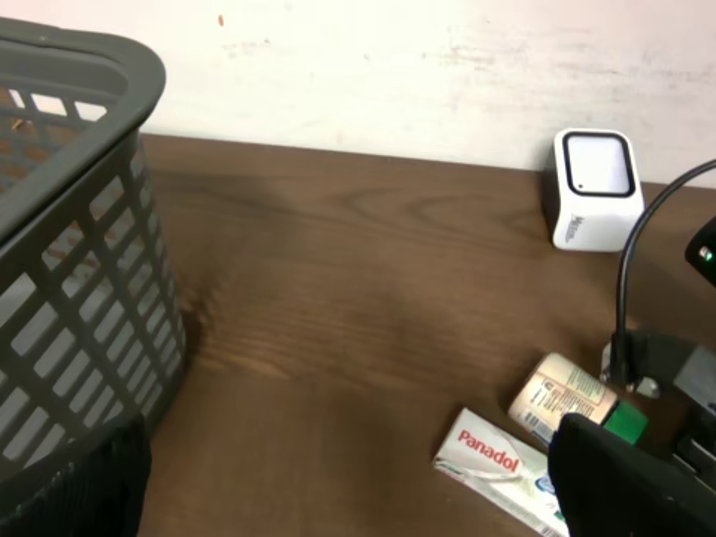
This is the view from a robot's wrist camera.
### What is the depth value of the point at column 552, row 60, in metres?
The depth is 0.532m.

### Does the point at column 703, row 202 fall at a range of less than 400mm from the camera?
No

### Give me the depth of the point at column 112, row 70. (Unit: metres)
The point at column 112, row 70 sits about 0.265m away.

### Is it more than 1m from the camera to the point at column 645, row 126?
No

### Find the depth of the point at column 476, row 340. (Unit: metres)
The camera is 0.471m from the point at column 476, row 340.

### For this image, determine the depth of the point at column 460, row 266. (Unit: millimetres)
Looks like 532mm.

